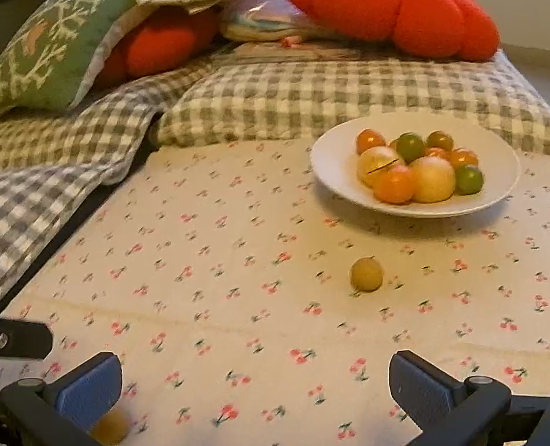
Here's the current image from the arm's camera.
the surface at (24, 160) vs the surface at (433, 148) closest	surface at (433, 148)
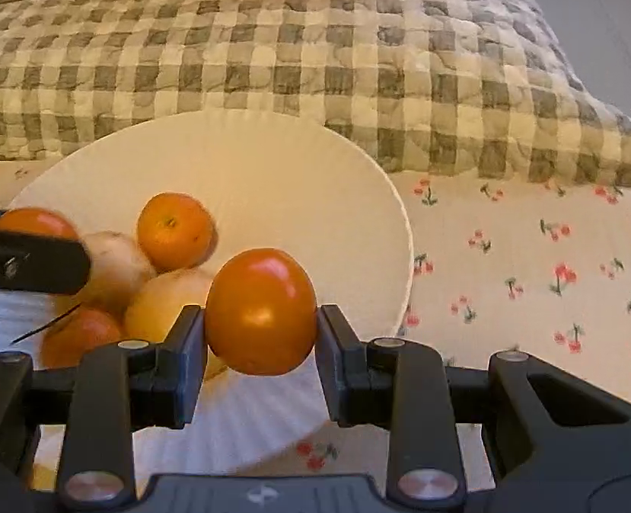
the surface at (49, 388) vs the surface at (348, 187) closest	surface at (49, 388)
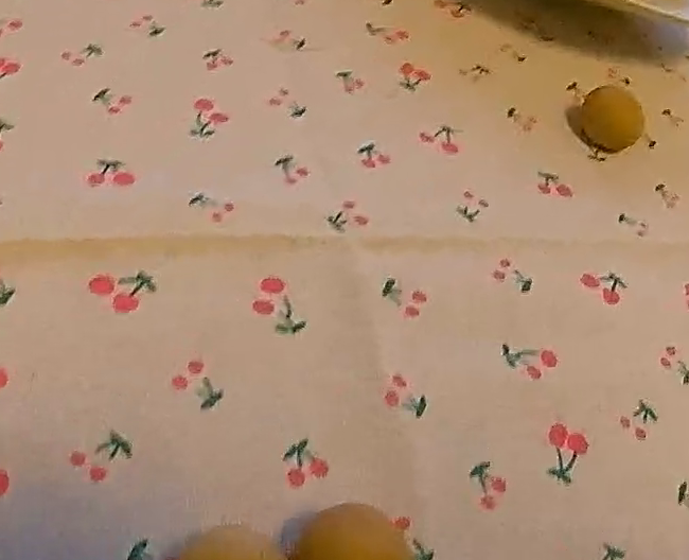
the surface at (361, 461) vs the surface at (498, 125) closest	surface at (361, 461)
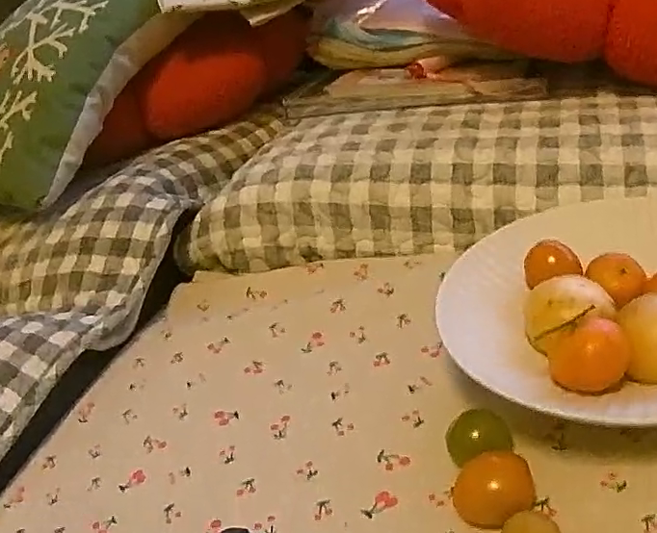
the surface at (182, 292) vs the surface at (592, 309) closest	surface at (592, 309)
